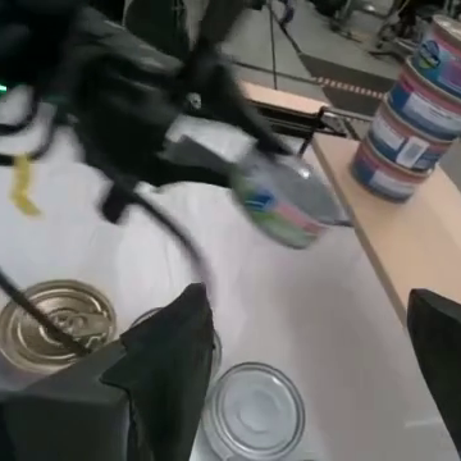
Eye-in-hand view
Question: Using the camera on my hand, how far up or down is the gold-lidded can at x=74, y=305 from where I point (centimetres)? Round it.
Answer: down: 12 cm

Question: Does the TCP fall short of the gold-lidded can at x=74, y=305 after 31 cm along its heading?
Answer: no

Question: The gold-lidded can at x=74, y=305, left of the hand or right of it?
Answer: left

